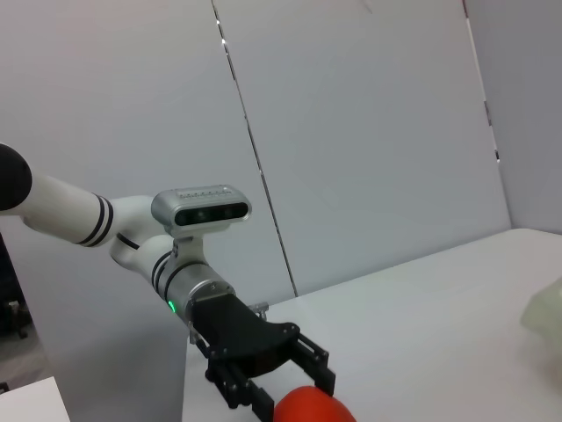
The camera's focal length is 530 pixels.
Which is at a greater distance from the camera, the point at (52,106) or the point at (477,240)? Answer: point at (477,240)
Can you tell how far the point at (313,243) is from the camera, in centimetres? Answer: 90.1
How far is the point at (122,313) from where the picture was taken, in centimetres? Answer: 83.7
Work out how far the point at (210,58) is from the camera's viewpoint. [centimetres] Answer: 81.3
